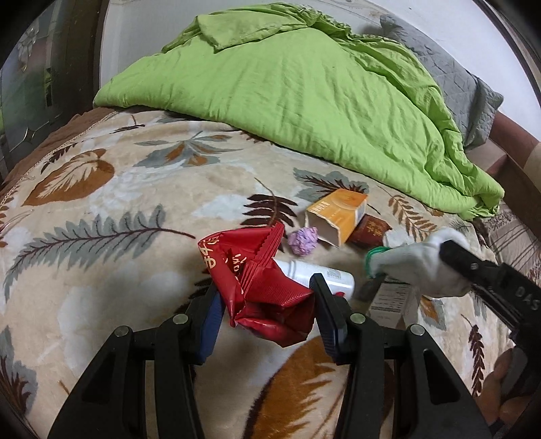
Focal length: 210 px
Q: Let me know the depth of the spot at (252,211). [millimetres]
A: Roughly 232 millimetres.
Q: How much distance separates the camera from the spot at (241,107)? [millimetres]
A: Roughly 356 millimetres.
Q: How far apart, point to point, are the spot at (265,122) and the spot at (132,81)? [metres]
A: Roughly 0.342 metres.
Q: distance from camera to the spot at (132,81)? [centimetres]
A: Roughly 31.5 centimetres.
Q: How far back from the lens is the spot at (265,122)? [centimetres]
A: Roughly 36.5 centimetres.
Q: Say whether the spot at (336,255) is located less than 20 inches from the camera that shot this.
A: Yes.
